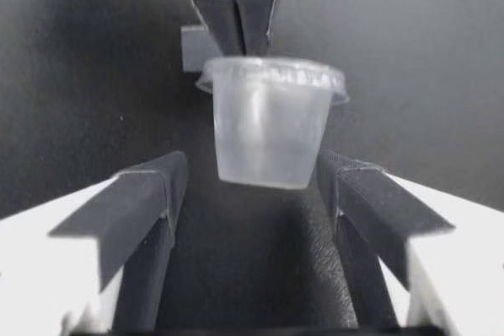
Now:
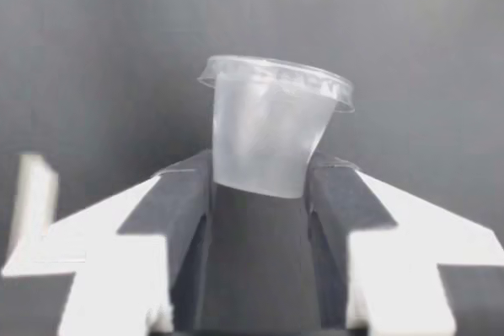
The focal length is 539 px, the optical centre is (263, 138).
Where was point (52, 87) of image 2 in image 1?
out of view
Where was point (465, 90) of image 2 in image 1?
out of view
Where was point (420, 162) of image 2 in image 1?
[420, 55]
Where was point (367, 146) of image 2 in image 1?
[345, 33]
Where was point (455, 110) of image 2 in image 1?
out of view
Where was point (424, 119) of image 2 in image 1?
out of view
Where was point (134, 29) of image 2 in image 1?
out of view
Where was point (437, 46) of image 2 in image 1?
out of view
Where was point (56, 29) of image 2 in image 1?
out of view
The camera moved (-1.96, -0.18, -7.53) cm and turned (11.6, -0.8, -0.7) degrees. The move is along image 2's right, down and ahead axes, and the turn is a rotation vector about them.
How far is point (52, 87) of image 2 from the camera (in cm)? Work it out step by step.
Same point in image 1: out of view, so can't triangulate
Depth by eye: about 25.3 cm
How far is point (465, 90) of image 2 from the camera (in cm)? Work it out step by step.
Same point in image 1: out of view, so can't triangulate
Depth by eye: about 29.8 cm
